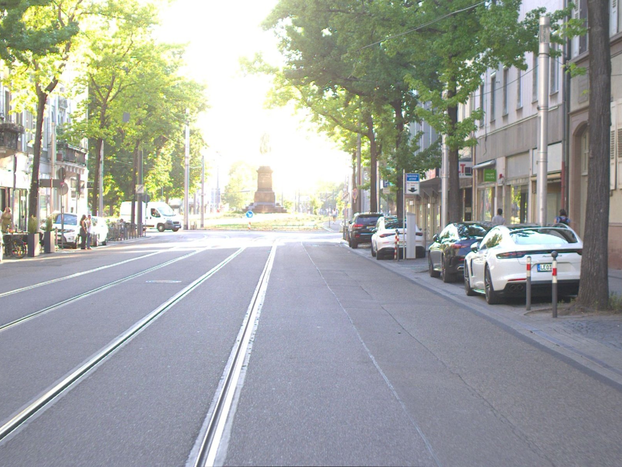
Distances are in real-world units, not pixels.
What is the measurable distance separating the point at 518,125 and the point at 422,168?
13.8 feet

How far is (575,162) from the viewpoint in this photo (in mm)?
41971

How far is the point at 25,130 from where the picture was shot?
66.1 metres

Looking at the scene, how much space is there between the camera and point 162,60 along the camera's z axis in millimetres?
73906

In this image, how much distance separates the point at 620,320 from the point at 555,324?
1062 millimetres

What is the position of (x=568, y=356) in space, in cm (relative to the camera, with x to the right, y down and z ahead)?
(292, 138, 1510)

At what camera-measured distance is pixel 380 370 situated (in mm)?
12898

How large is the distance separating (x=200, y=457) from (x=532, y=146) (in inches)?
1690

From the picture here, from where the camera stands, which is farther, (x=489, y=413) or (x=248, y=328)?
(x=248, y=328)

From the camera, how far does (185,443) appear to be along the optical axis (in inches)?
344

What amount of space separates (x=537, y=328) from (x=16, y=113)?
5182cm

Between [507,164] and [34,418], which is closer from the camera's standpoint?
[34,418]

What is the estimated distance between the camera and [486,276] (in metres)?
25.8

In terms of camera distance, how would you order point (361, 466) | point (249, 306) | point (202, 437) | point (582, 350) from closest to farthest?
point (361, 466) → point (202, 437) → point (582, 350) → point (249, 306)

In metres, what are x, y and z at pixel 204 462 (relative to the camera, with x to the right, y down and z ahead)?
(-0.65, 1.39, 8.14)

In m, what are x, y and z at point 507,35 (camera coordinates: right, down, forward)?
(5.00, -5.00, 33.89)

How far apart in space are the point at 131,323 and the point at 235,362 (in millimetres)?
4721

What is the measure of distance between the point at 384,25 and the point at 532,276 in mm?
16932

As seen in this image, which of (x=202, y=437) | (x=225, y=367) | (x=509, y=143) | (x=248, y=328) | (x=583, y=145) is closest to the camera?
(x=202, y=437)

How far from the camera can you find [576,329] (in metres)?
18.1

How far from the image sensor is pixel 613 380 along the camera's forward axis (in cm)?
1306

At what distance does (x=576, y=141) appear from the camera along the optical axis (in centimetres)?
4195

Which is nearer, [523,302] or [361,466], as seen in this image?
[361,466]
